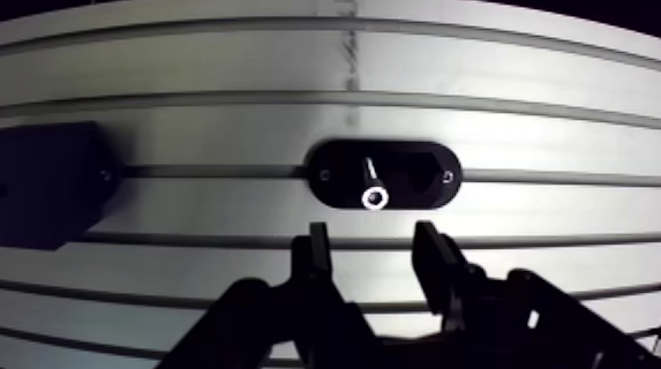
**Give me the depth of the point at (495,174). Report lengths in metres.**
It's about 0.308 m away.

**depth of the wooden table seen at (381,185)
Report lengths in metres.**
I can't see the wooden table here.

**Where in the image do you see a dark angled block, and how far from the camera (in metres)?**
(31,183), 0.218 m

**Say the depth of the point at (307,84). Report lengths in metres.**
Depth: 0.286 m.

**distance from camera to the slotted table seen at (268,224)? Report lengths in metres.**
It's about 0.302 m away.

